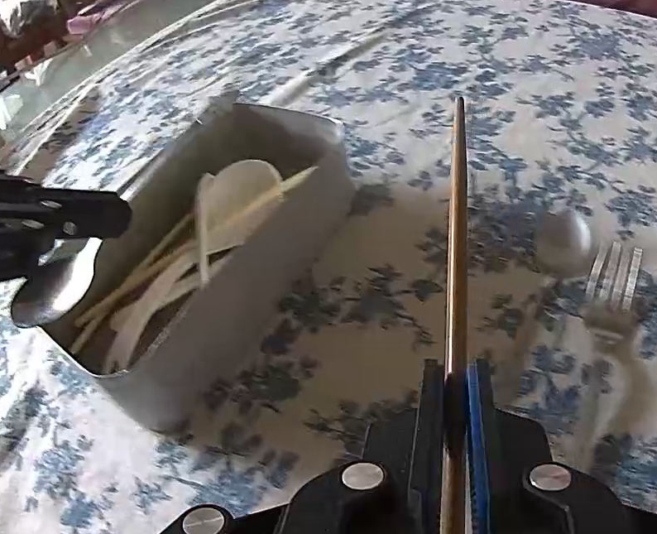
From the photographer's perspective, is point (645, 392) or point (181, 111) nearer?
point (645, 392)

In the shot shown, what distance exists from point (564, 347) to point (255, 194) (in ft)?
0.68

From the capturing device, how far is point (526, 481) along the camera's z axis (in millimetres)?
74

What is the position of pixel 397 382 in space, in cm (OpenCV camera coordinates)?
(3.2, 5.6, 24.3)

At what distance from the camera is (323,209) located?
303 mm

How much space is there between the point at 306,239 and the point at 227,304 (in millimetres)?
67

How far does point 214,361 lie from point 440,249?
144 millimetres

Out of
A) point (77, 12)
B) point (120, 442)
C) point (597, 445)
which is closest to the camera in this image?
point (597, 445)

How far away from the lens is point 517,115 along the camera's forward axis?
37.7 centimetres

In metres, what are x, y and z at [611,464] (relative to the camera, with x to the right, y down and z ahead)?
(0.120, 0.090, 0.187)

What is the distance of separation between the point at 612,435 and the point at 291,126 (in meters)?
0.27

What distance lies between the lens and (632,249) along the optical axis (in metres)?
0.26

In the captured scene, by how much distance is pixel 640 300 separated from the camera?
0.24m

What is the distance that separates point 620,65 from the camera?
1.364 feet

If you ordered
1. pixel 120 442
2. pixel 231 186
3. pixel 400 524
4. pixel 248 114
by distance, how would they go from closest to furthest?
1. pixel 400 524
2. pixel 120 442
3. pixel 231 186
4. pixel 248 114

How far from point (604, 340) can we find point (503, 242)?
3.45 inches

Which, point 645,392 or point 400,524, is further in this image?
point 645,392

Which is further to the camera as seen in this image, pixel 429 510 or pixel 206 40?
pixel 206 40

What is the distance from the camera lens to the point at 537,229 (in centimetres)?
29.1

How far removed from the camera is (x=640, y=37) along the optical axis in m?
0.46

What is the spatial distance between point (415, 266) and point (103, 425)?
203 millimetres

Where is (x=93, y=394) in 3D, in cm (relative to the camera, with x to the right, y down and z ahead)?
(-14.3, 7.4, 27.5)

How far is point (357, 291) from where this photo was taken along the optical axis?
287 mm
